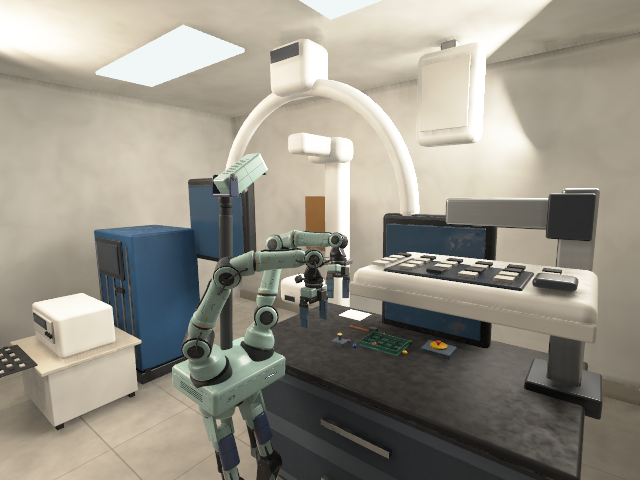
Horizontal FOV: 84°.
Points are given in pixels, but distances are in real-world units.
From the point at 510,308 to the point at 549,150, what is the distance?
7.885ft

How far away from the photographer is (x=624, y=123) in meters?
2.551

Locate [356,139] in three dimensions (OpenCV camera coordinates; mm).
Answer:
(404, -1114, 3923)

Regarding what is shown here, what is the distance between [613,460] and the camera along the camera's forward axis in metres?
2.122

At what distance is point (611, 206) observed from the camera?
264.9 cm

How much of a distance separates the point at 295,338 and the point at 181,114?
365.4 centimetres

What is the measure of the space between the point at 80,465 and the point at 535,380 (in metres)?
2.550

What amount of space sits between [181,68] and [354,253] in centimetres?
251.3

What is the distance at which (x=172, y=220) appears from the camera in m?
4.513

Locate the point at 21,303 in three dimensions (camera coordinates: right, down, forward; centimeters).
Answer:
(-284.6, 60.5, 337.5)

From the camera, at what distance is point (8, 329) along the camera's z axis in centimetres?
331.4

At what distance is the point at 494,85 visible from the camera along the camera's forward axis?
303.1 centimetres

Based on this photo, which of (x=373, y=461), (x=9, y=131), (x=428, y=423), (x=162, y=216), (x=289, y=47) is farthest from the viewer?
(x=162, y=216)

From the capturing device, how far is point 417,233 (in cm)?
202.0

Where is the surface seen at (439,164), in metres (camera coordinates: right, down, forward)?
(1.146, -0.724, 3.396)

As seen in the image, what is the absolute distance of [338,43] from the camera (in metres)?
2.581

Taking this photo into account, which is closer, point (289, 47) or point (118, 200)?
point (289, 47)

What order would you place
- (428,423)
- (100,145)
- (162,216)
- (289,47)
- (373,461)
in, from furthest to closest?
(162,216) → (100,145) → (289,47) → (373,461) → (428,423)

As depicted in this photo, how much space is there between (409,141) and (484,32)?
1.229 m

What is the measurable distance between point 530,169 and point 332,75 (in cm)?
192.1

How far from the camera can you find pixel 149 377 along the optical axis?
3.049 m

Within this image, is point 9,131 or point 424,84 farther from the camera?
point 9,131

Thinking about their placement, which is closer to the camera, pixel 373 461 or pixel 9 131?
pixel 373 461
